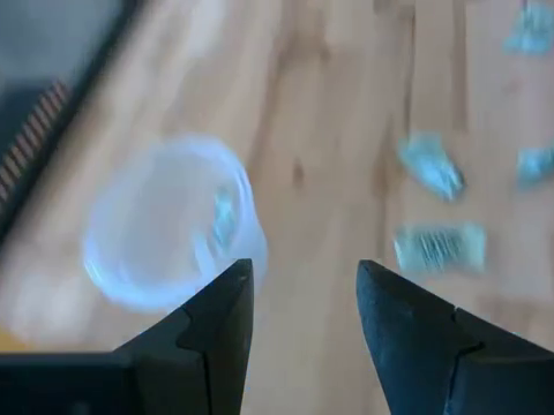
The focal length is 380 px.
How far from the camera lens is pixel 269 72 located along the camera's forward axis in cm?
37.9

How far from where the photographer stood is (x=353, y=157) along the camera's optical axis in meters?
0.301

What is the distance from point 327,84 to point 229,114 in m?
0.098

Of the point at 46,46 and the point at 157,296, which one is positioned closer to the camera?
the point at 157,296

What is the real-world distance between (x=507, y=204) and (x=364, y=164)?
0.102 meters

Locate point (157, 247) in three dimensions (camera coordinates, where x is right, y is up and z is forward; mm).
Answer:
(-98, -33, 304)

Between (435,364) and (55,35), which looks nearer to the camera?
(435,364)

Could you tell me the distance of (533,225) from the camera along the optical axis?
23.9 centimetres

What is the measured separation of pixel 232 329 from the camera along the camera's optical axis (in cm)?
7.4

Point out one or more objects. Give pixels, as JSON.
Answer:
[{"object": "clear cup", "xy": [171, 225]}]

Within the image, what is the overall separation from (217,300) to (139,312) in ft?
0.771

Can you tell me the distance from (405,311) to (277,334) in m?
0.187

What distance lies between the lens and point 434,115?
0.985 ft

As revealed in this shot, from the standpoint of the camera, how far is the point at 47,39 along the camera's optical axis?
7.883ft

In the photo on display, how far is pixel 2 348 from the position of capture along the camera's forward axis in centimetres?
24.8

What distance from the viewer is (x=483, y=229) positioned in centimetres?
24.6

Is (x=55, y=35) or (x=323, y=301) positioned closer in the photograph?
(x=323, y=301)

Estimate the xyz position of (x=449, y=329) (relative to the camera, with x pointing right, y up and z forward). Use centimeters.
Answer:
(3.0, -2.1, 6.6)
